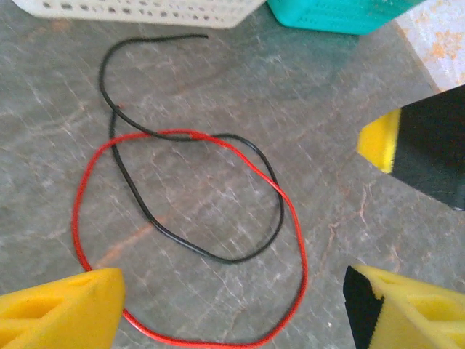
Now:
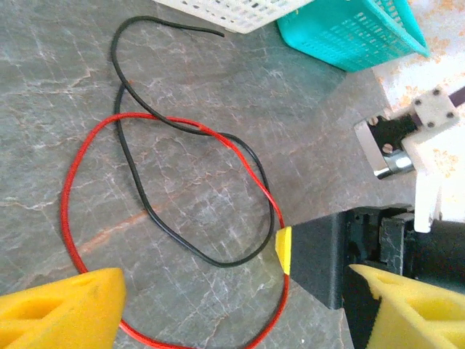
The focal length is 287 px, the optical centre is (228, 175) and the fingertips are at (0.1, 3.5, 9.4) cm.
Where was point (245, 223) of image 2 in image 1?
[254, 217]
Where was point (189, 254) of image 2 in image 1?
[198, 256]
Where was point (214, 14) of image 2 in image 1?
[197, 17]
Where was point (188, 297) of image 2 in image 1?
[202, 295]
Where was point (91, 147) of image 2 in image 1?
[93, 174]
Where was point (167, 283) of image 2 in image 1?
[180, 286]
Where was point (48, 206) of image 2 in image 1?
[62, 233]
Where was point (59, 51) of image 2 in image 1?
[53, 94]
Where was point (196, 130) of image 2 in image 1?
[189, 138]
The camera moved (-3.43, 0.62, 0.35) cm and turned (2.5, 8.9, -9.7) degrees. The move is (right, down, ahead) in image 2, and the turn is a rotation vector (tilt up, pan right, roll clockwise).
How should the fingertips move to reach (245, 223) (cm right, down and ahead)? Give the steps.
In image 1: (254, 217)
Lens distortion: small
With the camera's turn undone = (254, 217) rotated by (-2.5, -8.9, 9.7) degrees = (201, 230)
Shift in x = 201 - 245 = -44 px
Pixels from centre = 201 - 228 = -27 px
Depth = (focal length × move right - pixels from centre × move ahead) / shift = (287 × (-3.43) - (-27) × 0.35) / (-44) = (-984.41 - (-9.45)) / (-44) = -974.96 / (-44) = 22.2 cm
Right of the camera = (x - centre x) × depth / focal length = (245 - 228) × 22.2 / 287 = 1.3 cm
Down from the camera = (y - centre y) × depth / focal length = (223 - 175) × 22.2 / 287 = 3.7 cm
Offset = (right, down, depth) - fingertips = (1.3, 3.7, 22.2) - (0.1, 3.5, 9.4) = (1.2, 0.2, 12.8) cm
Between the fingers? no
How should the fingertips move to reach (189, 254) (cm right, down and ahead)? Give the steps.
In image 1: (198, 256)
Lens distortion: small
With the camera's turn undone = (198, 256) rotated by (-2.5, -8.9, 9.7) degrees = (136, 262)
Shift in x = 136 - 189 = -53 px
Pixels from centre = 136 - 228 = -92 px
Depth = (focal length × move right - pixels from centre × move ahead) / shift = (287 × (-3.43) - (-92) × 0.35) / (-53) = (-984.41 - (-32.2)) / (-53) = -952.21 / (-53) = 18.0 cm
Right of the camera = (x - centre x) × depth / focal length = (189 - 228) × 18.0 / 287 = -2.4 cm
Down from the camera = (y - centre y) × depth / focal length = (254 - 175) × 18.0 / 287 = 5.0 cm
Offset = (right, down, depth) - fingertips = (-2.4, 5.0, 18.0) - (0.1, 3.5, 9.4) = (-2.5, 1.5, 8.6) cm
Between the fingers? no
